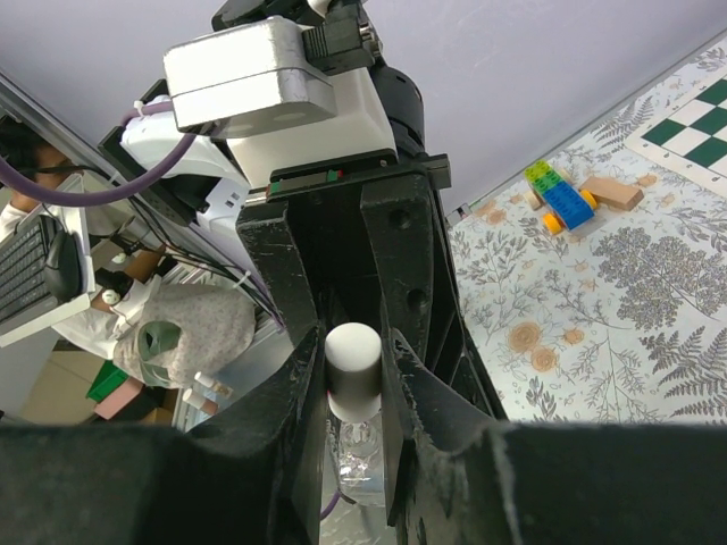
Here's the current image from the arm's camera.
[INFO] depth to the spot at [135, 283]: 138.5 cm.
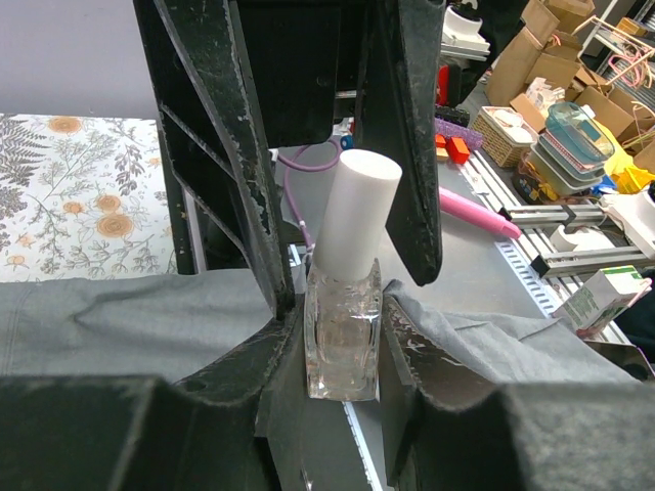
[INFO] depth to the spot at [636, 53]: 337.0 cm.
